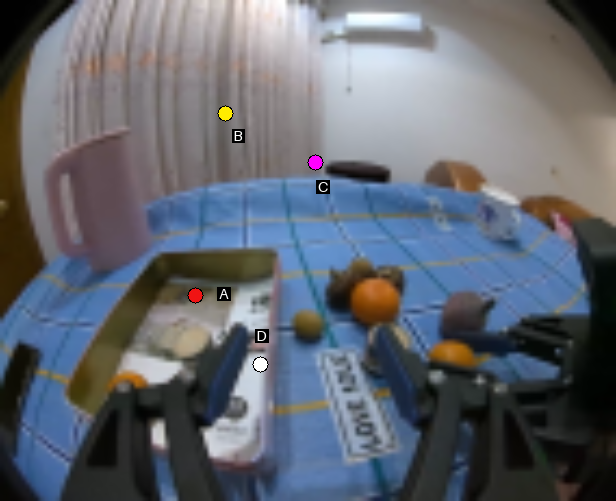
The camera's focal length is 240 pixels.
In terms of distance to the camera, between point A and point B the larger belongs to point B.
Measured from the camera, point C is 238.4 centimeters away.
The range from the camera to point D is 17.3 centimeters.
